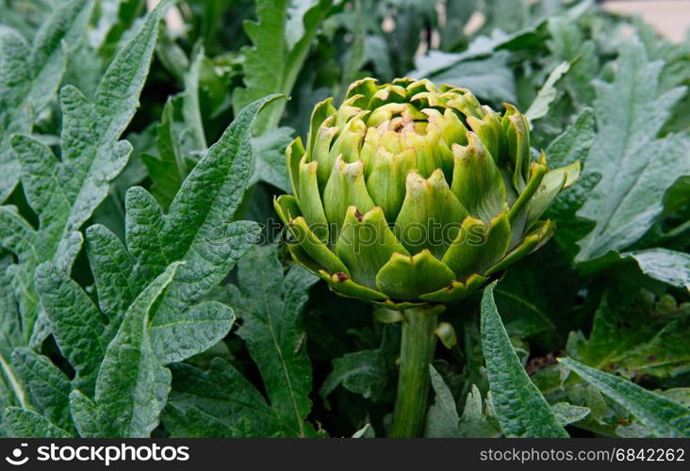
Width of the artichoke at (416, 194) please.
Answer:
0.105 m
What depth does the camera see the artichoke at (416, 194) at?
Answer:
0.394 m
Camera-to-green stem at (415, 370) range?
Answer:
0.455 m
